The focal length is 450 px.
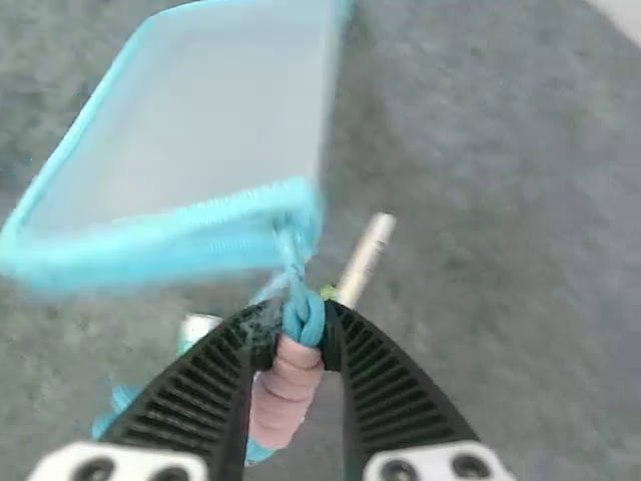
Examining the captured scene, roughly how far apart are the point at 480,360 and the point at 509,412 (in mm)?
44

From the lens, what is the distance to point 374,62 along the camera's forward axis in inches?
13.13

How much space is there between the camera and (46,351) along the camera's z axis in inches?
11.05

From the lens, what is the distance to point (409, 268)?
32.9cm

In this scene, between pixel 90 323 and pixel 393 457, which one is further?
pixel 90 323

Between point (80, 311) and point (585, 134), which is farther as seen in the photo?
point (585, 134)

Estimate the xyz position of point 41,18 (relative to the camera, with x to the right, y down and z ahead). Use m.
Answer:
(-0.180, -0.142, 0.298)

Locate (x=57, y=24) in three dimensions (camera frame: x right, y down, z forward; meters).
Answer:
(-0.169, -0.139, 0.299)

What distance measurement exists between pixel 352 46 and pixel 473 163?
0.409 feet

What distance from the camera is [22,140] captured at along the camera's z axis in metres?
0.29

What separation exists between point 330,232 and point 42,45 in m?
0.23

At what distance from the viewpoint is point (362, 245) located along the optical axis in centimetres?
32.3

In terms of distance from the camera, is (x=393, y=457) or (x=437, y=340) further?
(x=437, y=340)

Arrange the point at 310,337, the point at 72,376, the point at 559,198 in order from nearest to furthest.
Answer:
the point at 310,337 < the point at 72,376 < the point at 559,198

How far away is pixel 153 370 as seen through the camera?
0.958 ft

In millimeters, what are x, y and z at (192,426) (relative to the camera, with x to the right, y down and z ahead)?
(-23, 36, 85)

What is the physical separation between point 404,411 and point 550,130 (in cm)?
33.5

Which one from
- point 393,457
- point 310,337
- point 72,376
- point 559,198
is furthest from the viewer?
point 559,198

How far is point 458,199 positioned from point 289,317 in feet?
0.82

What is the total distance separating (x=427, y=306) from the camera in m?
0.33

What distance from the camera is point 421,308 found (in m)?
0.33

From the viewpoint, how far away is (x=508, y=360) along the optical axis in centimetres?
33.7

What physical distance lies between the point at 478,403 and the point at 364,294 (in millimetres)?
116
